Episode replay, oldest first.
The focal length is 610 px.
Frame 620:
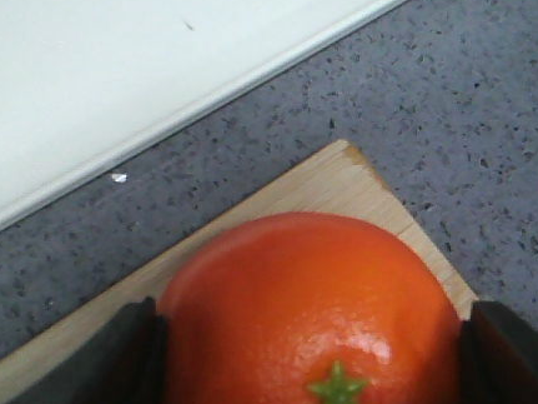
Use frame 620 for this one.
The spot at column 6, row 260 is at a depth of 18.0 centimetres.
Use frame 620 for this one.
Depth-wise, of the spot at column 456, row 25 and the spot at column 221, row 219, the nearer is the spot at column 221, row 219.
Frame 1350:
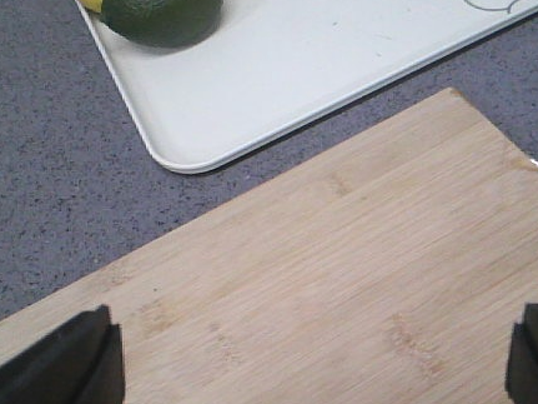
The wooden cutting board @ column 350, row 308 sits 30.5 centimetres from the camera.
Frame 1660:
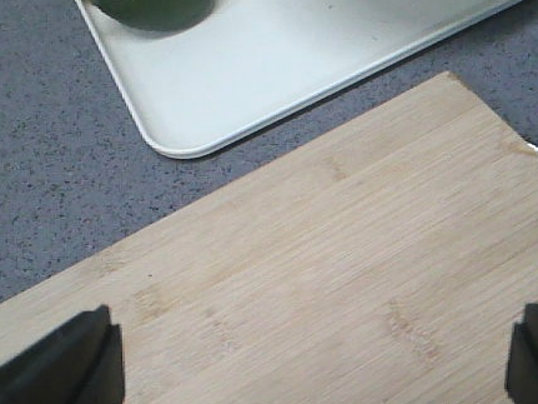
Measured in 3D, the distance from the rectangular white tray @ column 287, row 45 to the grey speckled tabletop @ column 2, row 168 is 20.6 centimetres.
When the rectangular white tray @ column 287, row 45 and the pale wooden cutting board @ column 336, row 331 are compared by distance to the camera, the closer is the pale wooden cutting board.
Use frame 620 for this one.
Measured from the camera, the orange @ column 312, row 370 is 10.2 centimetres away.
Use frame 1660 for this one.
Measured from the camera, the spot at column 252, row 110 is 39.9 centimetres away.
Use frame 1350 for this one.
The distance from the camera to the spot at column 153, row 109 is 43.3 centimetres.
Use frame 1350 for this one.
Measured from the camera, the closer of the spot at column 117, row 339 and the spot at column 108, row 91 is the spot at column 117, row 339.
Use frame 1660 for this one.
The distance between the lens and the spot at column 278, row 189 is 34.6 centimetres.
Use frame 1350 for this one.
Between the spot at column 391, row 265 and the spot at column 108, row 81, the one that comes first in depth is the spot at column 391, row 265.
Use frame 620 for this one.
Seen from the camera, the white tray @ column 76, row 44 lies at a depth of 20.2 centimetres.
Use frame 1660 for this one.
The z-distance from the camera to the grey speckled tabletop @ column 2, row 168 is 41.5 centimetres.
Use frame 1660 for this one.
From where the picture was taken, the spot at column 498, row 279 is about 29.1 centimetres away.
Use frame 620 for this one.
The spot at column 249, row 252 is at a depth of 12.0 centimetres.
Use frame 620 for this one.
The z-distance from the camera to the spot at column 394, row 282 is 11.3 centimetres.
